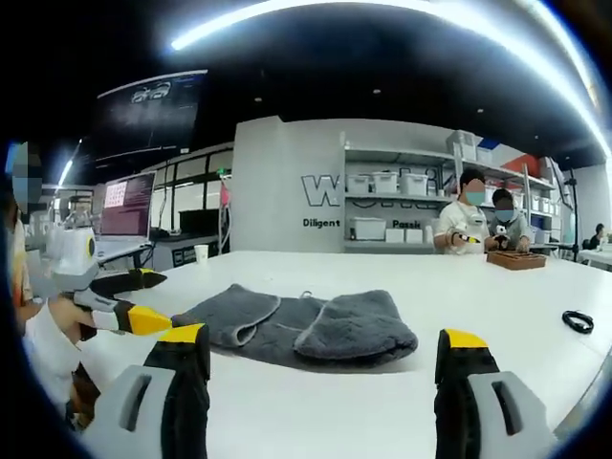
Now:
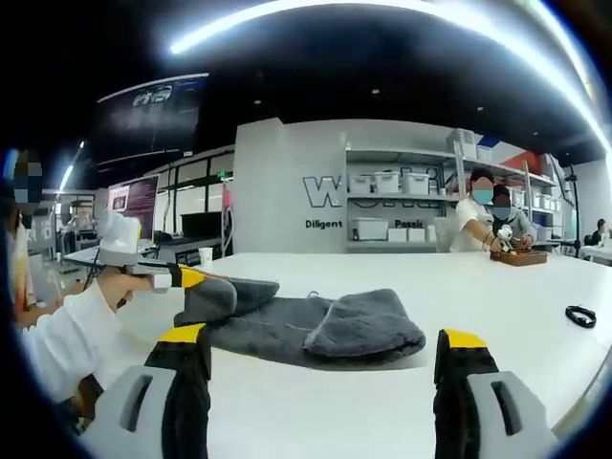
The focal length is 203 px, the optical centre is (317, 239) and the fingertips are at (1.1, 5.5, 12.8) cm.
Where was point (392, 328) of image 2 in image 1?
[384, 330]
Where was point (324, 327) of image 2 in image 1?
[315, 328]
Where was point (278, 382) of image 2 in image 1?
[268, 384]
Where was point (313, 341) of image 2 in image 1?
[303, 342]
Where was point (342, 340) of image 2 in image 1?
[333, 342]
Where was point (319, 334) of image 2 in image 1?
[310, 335]
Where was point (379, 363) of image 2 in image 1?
[370, 366]
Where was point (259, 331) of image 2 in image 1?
[251, 331]
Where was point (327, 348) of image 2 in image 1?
[317, 350]
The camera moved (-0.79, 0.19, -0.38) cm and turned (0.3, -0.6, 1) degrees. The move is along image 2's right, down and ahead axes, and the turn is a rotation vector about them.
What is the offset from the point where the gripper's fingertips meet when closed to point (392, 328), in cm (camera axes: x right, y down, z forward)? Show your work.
Match in image 1: (384, 330)
Lens distortion: too large to triangulate
Estimated depth ≈ 25.9 cm
Right of the camera ≈ 10.9 cm
Down from the camera ≈ 12.9 cm
Offset = (right, down, depth) - fingertips = (10.9, 12.9, 25.9) - (1.1, 5.5, 12.8) = (9.8, 7.4, 13.1) cm
If I closed now, would that point be between the fingertips? no
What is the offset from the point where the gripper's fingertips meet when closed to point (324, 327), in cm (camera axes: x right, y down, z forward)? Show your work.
Match in image 1: (315, 328)
Lens distortion: small
With the camera's turn undone = (315, 328) rotated by (-0.3, 0.6, -1) degrees = (319, 329)
Disparity in x = 319 - 324 = -5 px, too small to triangulate
Estimated depth ≈ 29.7 cm
Right of the camera ≈ 1.2 cm
Down from the camera ≈ 13.8 cm
Offset = (right, down, depth) - fingertips = (1.2, 13.8, 29.7) - (1.1, 5.5, 12.8) = (0.1, 8.3, 16.9) cm
If I closed now, would that point be between the fingertips? no
